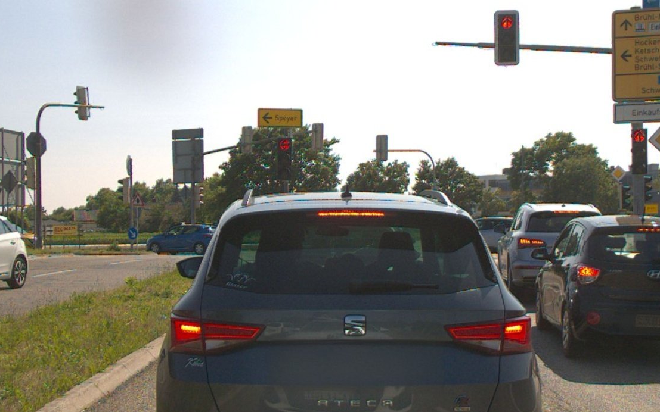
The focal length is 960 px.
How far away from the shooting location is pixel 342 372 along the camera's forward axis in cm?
402

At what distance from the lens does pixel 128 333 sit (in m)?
10.2

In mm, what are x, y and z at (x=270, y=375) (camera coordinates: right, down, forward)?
(-244, 667, 3960)

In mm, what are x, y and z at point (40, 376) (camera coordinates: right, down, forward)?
(-2393, 1346, 7927)

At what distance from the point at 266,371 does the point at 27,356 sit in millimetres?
5803

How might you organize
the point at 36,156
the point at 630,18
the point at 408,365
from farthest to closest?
1. the point at 36,156
2. the point at 630,18
3. the point at 408,365

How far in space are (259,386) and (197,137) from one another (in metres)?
48.7

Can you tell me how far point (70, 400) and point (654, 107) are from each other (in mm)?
20434

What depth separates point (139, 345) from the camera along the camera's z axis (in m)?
10.1

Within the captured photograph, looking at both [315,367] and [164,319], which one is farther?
[164,319]

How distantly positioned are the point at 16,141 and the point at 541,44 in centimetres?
1975

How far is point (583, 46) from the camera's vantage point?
25.1 m

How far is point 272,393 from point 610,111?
22.5 m

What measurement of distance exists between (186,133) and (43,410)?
46.1m

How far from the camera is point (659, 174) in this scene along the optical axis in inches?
2779

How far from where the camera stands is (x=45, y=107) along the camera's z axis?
121 ft

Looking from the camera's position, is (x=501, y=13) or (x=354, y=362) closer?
(x=354, y=362)

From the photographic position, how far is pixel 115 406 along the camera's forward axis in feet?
24.7

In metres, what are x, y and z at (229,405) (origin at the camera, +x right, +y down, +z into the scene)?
(-0.42, 0.79, 4.00)

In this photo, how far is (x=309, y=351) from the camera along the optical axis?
13.1ft

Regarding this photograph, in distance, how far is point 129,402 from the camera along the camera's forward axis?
24.9ft

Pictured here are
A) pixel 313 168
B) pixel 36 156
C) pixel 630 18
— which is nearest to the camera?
pixel 630 18

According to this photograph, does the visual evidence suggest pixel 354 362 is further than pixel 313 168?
No
